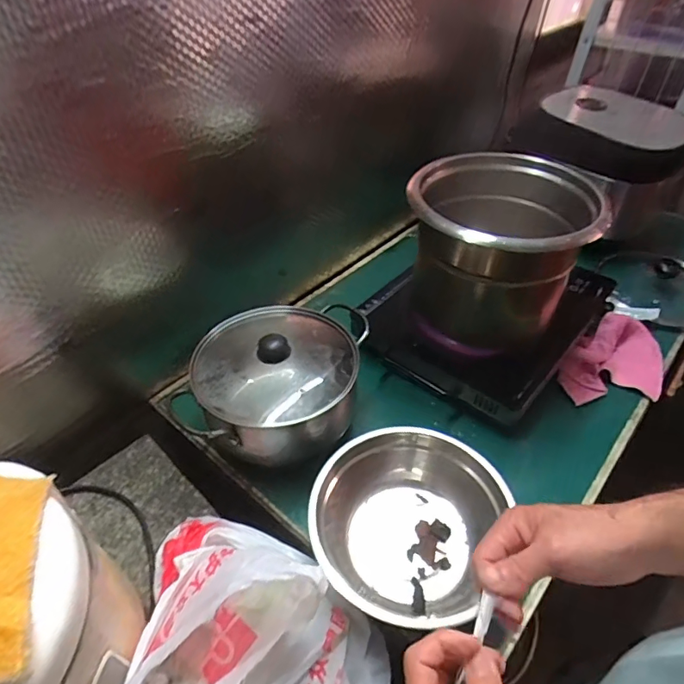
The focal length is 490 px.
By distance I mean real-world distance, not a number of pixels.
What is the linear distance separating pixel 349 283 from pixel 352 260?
7.9 centimetres

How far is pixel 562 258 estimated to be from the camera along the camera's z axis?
1.970 feet

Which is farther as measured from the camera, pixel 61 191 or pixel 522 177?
pixel 522 177

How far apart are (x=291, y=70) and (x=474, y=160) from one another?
0.313 m

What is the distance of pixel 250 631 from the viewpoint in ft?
1.608

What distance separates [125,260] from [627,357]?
0.814 m

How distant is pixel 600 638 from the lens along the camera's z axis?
502mm

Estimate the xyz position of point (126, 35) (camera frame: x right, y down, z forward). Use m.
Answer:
(-0.228, -0.323, 0.513)

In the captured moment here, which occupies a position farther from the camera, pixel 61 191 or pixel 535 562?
pixel 61 191

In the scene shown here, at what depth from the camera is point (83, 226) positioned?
57.4 cm

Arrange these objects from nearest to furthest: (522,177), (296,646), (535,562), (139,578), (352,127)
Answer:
(535,562), (296,646), (139,578), (522,177), (352,127)

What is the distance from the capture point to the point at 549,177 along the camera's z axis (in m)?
0.751

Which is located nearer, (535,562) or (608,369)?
(535,562)

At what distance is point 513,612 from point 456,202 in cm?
65.8

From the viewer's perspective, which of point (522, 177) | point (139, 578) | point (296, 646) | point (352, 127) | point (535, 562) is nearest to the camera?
point (535, 562)

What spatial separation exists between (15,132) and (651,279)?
1089 millimetres

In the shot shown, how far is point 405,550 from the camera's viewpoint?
60.1 centimetres

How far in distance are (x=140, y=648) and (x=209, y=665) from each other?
68 mm

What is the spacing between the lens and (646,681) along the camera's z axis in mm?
322

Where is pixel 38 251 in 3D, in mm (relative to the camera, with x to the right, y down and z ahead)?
(-342, -102, 547)

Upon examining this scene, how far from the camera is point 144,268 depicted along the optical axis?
664mm

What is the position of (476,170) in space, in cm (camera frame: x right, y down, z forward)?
(21.8, -27.8, 78.6)

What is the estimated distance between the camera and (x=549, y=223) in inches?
32.68
